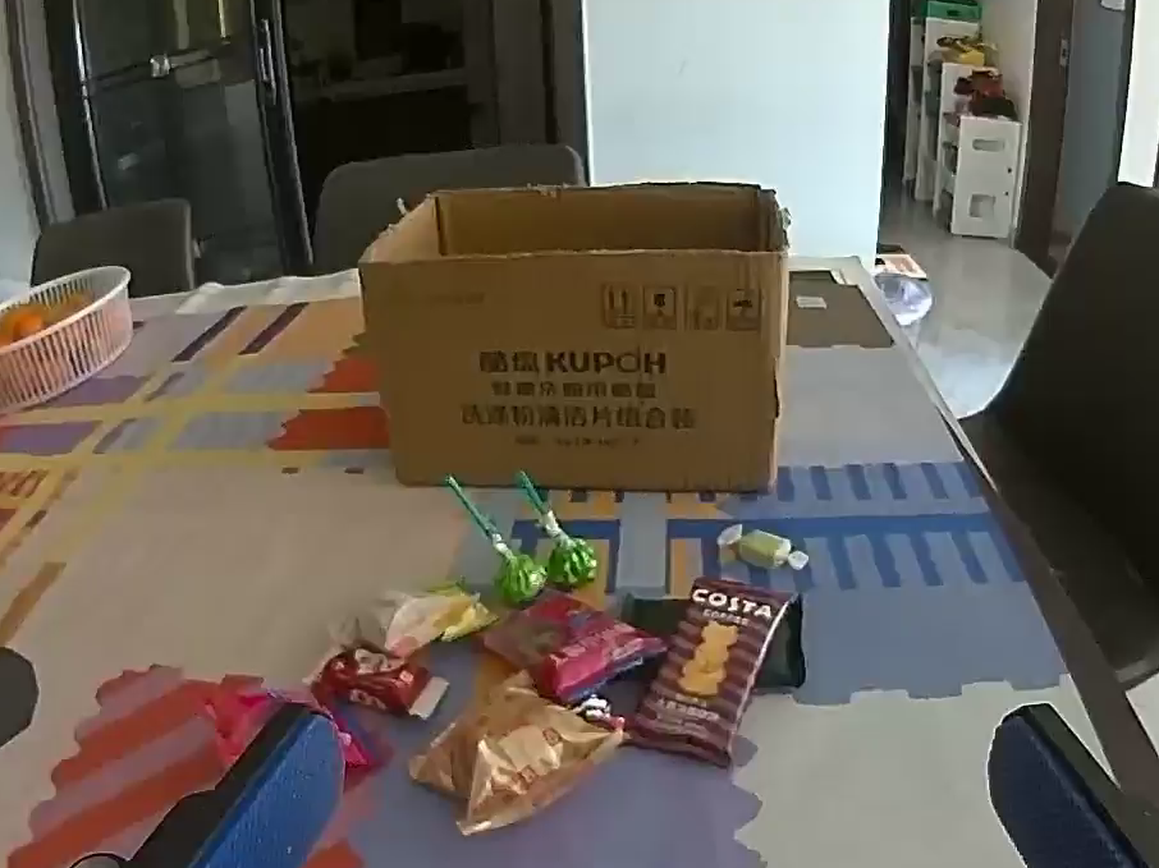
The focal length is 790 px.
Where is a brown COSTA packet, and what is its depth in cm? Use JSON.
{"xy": [701, 692], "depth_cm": 32.0}
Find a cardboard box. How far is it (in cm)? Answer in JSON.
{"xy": [559, 335], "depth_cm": 41.1}
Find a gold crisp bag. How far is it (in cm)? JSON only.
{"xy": [516, 751], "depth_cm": 26.6}
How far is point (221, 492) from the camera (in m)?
0.477
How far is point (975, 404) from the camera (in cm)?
209.9
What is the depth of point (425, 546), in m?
0.429
